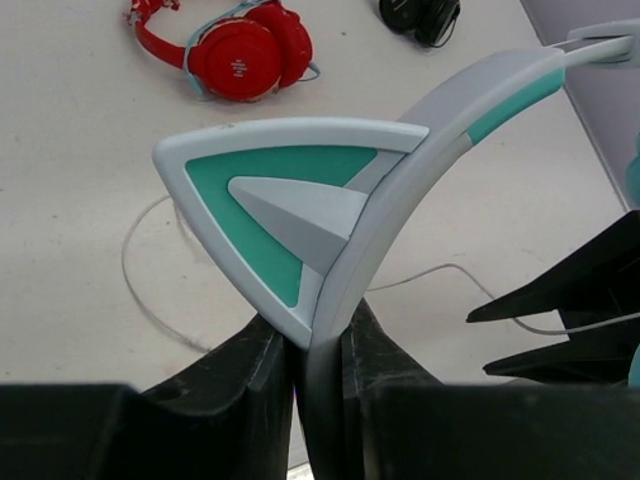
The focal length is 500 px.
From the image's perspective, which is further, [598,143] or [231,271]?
[598,143]

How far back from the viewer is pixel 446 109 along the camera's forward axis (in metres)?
0.095

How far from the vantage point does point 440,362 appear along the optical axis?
20.80 inches

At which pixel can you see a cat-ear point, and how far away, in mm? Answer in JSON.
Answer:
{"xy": [279, 191], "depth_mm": 95}

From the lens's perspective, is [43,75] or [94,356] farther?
[43,75]

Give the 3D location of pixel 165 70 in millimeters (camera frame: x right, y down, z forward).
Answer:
(-165, -181, 538)

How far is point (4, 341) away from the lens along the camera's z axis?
1.296 ft

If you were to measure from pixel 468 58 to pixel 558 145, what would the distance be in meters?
0.189

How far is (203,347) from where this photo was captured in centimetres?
44.7

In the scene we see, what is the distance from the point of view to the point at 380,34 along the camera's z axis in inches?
26.93

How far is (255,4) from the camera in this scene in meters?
0.538

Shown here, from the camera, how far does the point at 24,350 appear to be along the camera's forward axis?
398mm

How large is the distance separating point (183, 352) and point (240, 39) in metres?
0.307

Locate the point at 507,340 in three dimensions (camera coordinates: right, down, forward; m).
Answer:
(0.220, 0.117, 0.571)

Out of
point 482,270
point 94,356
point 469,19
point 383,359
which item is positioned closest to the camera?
point 383,359

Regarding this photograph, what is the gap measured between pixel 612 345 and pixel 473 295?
30.2 cm

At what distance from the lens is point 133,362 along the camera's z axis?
423mm
